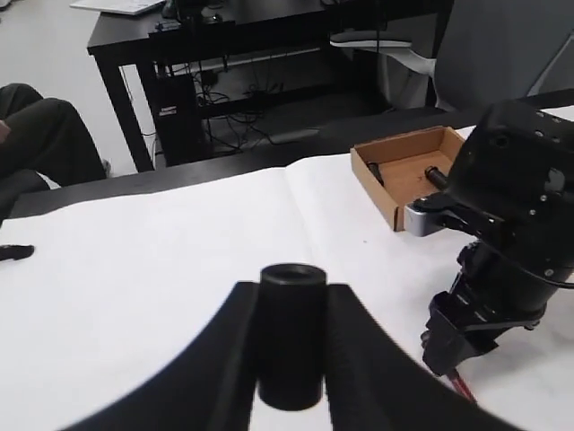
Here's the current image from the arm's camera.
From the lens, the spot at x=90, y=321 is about 48.7 cm away.
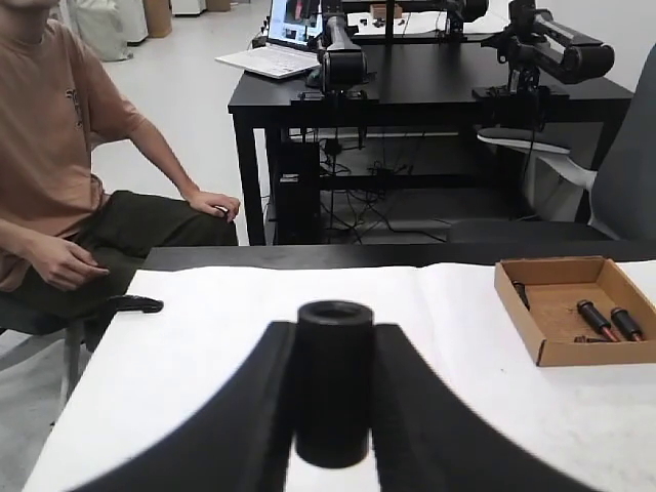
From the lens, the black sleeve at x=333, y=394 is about 10.7 cm away.
